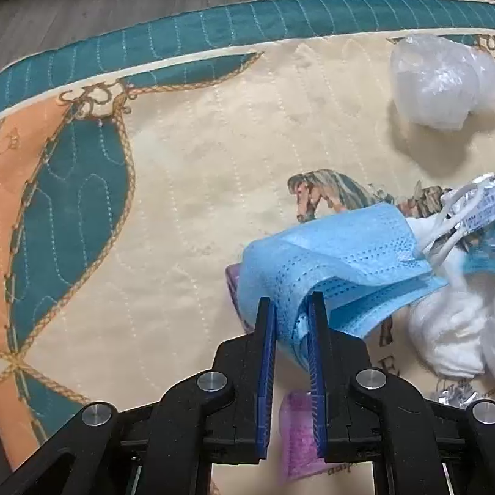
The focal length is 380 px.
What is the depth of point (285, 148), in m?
0.225
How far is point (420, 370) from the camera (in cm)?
18.7
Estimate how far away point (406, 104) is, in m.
0.210
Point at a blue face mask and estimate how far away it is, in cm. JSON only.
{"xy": [359, 256], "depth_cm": 13.1}
